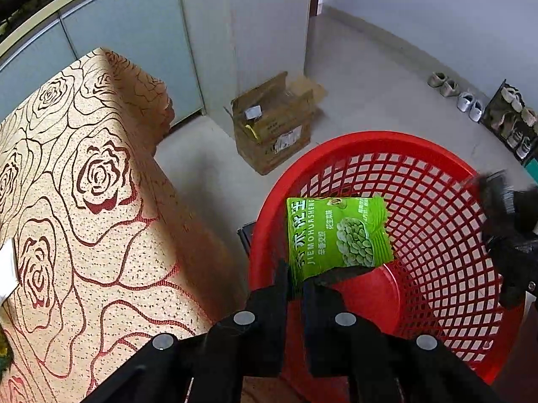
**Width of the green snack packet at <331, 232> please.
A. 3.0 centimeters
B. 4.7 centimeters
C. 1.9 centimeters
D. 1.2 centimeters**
B

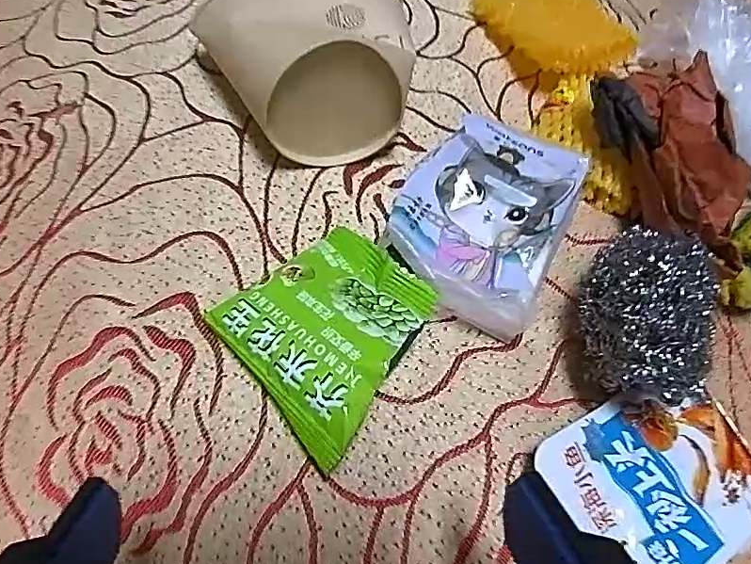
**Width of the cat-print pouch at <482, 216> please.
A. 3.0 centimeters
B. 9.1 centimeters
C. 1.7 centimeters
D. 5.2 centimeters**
D

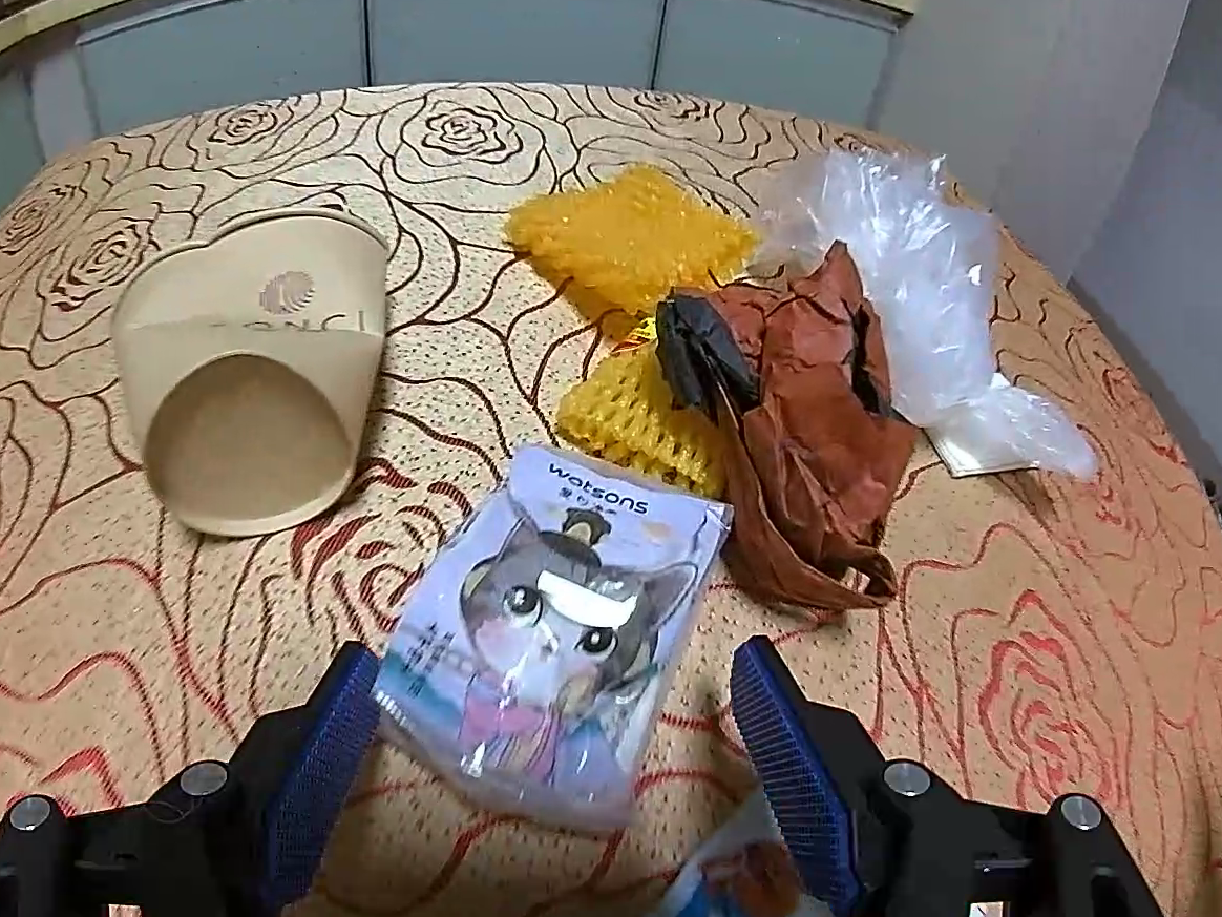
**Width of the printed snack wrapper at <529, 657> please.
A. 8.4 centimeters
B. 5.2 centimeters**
B

